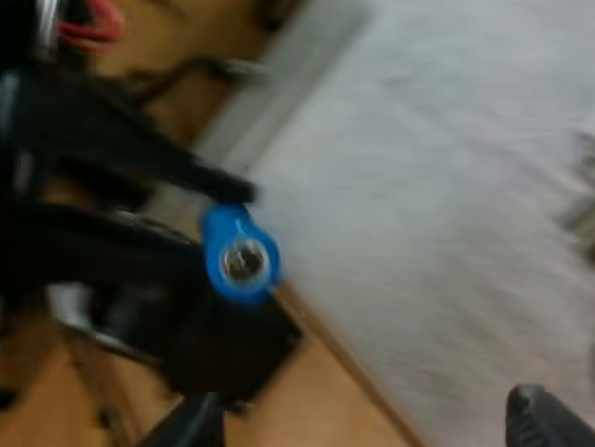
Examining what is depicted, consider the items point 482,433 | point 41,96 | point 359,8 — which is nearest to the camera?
point 41,96

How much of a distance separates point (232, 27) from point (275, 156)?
5.895ft

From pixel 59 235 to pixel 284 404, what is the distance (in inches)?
14.84

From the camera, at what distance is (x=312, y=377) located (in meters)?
0.56

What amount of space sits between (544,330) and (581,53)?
215 mm

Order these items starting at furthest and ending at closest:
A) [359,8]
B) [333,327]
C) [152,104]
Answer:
[152,104]
[359,8]
[333,327]

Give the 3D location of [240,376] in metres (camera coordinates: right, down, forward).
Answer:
(-0.045, 0.121, 0.565)

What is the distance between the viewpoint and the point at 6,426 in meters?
0.79

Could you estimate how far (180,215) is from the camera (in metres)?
0.76

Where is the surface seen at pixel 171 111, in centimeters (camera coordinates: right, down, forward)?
(-42.0, -37.3, 240.8)

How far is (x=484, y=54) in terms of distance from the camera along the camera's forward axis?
58.6cm

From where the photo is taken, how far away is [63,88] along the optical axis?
208mm

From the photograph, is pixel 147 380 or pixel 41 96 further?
pixel 147 380

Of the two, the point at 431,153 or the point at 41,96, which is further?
the point at 431,153

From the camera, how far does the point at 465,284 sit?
0.50 meters

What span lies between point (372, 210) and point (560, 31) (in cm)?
20.2

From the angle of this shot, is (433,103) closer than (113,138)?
No

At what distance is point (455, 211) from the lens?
0.54 m

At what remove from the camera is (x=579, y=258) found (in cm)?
45.5

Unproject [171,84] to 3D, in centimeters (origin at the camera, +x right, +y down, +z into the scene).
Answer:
(-42.1, -46.3, 241.6)

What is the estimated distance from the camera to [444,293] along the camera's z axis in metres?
0.51

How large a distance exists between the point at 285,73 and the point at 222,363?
32.8cm

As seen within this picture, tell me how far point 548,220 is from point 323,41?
1.103 ft
